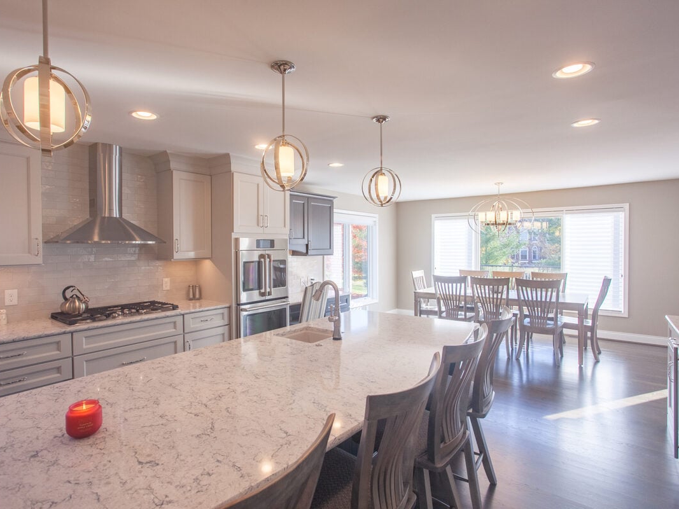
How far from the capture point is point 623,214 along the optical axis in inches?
224

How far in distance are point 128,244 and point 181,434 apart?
9.78 ft

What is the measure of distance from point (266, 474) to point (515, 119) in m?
2.77

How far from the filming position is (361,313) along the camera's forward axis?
3250 mm

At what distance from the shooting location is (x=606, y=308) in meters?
5.87

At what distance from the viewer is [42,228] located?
303 centimetres

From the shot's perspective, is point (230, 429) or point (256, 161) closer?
point (230, 429)

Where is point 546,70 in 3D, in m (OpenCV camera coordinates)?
(1.07, -0.95, 1.99)

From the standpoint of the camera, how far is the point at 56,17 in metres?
1.46

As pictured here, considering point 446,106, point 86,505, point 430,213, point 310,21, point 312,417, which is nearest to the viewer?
point 86,505

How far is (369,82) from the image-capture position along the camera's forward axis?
212 cm

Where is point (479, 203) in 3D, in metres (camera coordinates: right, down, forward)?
(2.52, -0.91, 6.89)

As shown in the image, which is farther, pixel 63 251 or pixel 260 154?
pixel 260 154

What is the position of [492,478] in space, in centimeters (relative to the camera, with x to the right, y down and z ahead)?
(93, 137, 233)

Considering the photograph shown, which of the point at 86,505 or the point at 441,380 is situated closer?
the point at 86,505

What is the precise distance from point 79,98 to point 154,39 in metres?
0.89

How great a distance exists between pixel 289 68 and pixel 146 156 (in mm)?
2482

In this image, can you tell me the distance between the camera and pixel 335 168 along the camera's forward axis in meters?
4.51

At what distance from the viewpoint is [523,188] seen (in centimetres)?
602

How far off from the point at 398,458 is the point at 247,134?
263cm

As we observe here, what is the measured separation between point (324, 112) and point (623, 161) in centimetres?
358

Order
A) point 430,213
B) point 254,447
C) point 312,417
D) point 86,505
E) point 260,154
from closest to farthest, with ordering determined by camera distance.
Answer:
point 86,505 < point 254,447 < point 312,417 < point 260,154 < point 430,213

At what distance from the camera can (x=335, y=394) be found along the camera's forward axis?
1.49m
